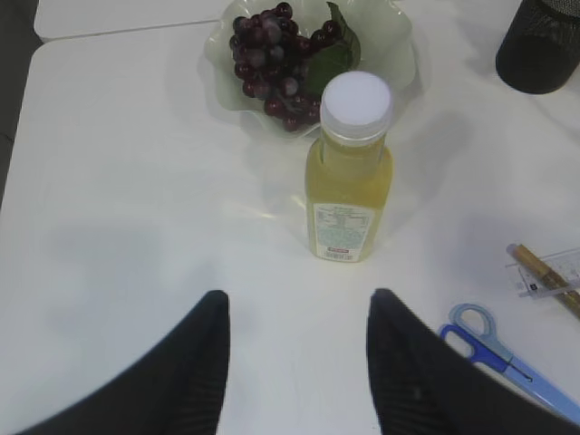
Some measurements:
### Find a bottle and give the pixel.
x=349, y=181

